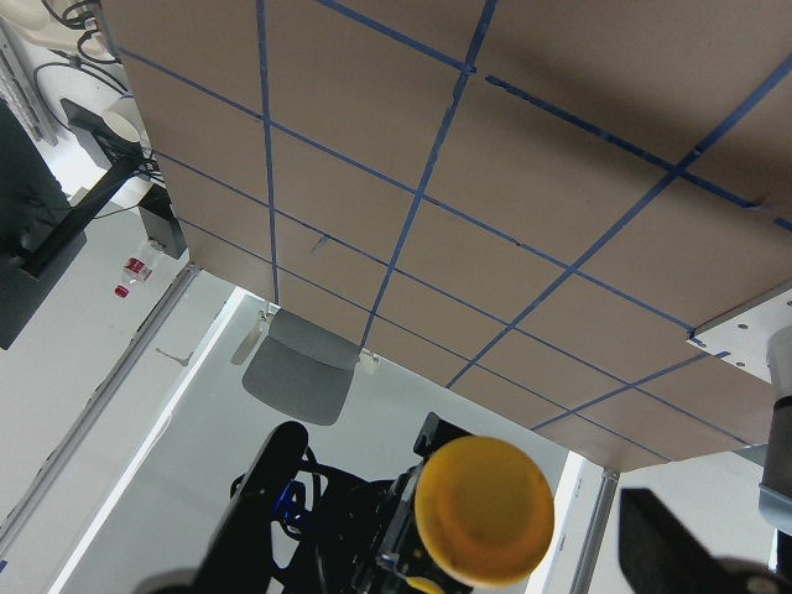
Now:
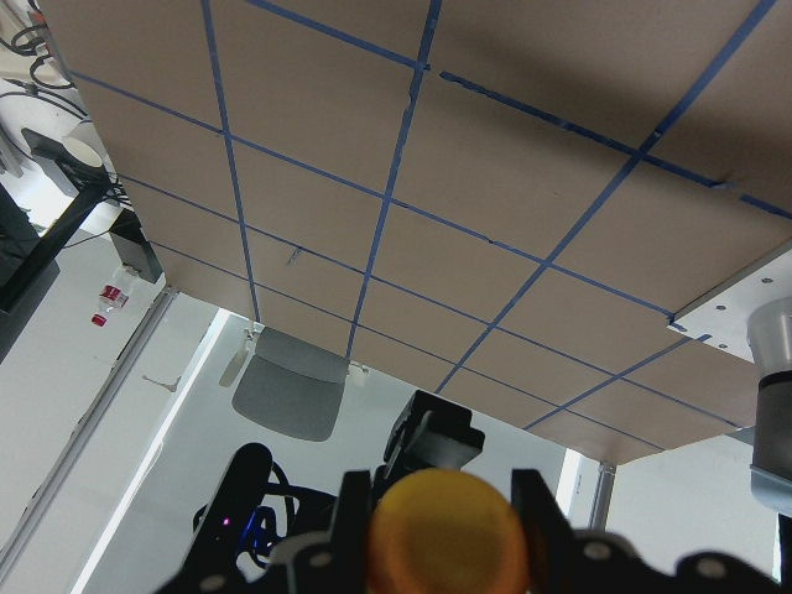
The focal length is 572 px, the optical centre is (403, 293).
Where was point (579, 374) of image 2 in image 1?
[593, 380]
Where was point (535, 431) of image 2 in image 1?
[542, 432]
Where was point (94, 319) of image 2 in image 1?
[117, 291]
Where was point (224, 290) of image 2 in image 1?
[246, 270]
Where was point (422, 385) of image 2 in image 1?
[433, 378]
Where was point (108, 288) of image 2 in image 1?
[132, 261]
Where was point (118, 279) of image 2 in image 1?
[142, 252]
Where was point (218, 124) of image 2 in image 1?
[259, 109]
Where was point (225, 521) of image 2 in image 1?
moved
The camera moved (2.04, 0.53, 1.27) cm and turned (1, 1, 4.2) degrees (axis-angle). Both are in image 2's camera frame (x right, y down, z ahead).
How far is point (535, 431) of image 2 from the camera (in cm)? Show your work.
In image 1: (542, 432)
Lens distortion: small
Corrected for the turn = (542, 432) rotated by (-1, -1, -4.2) degrees = (542, 432)
Shift in x = 542 - 535 = 7 px, too small to triangulate
Estimated depth: about 141.4 cm
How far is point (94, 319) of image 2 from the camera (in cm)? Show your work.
In image 1: (117, 291)
Lens distortion: small
Corrected for the turn = (117, 291) rotated by (-1, -1, -4.2) degrees = (105, 323)
Shift in x = 105 - 94 = 11 px
Pixels from centre = 105 - 403 = -298 px
Depth = (focal length * move right - pixels from centre * move ahead) / shift = (572 * 2.04 - (-298) * 1.27) / 11 = (1166.88 - (-378.46)) / 11 = 1545.34 / 11 = 140.5 cm
